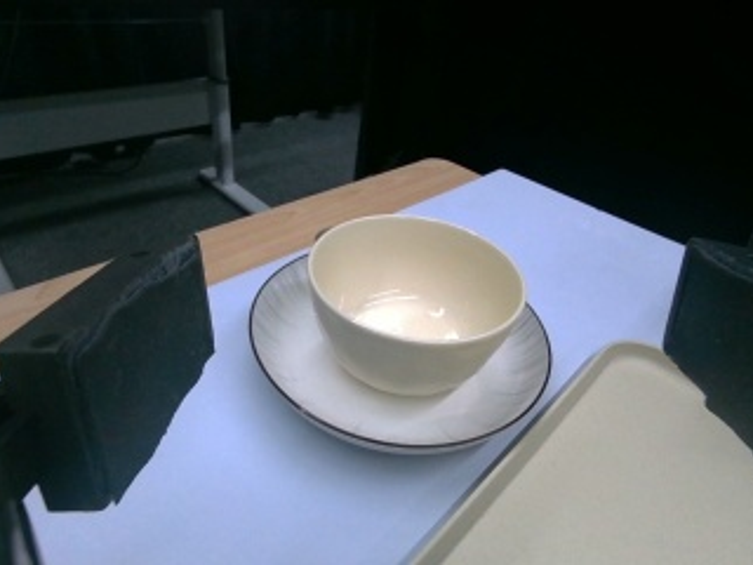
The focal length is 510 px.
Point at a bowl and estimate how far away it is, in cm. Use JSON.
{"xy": [417, 288], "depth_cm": 35.0}
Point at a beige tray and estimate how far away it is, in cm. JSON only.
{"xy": [629, 483], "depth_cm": 27.1}
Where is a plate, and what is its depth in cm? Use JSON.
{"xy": [448, 420], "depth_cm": 28.5}
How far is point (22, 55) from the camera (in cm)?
155.1
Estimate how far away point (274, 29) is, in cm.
226.9
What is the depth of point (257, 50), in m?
2.265
